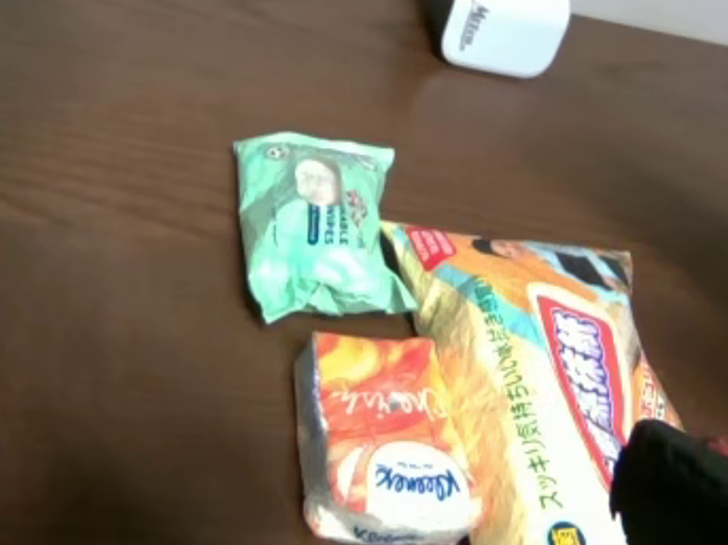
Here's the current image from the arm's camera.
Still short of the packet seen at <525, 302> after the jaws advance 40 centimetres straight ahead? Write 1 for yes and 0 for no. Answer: 0
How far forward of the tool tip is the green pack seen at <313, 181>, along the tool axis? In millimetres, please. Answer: 221 millimetres from the fingertips.
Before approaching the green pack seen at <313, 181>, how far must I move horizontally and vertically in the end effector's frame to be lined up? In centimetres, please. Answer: It's 1.4 centimetres right and 5.3 centimetres down.
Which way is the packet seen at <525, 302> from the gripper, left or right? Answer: It's right for the packet seen at <525, 302>.
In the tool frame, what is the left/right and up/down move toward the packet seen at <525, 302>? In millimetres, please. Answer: It's 93 millimetres right and 74 millimetres down in the gripper's frame.
